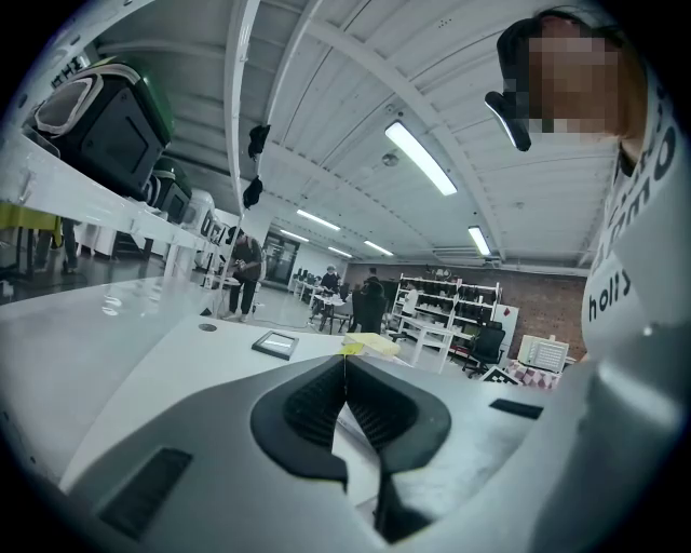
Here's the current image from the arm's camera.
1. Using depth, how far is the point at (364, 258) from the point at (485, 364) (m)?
3.92 m
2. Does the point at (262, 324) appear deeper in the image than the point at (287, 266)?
No
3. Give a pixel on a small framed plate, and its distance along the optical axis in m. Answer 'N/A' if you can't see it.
(274, 342), 0.46 m
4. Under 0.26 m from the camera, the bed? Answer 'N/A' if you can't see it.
N/A
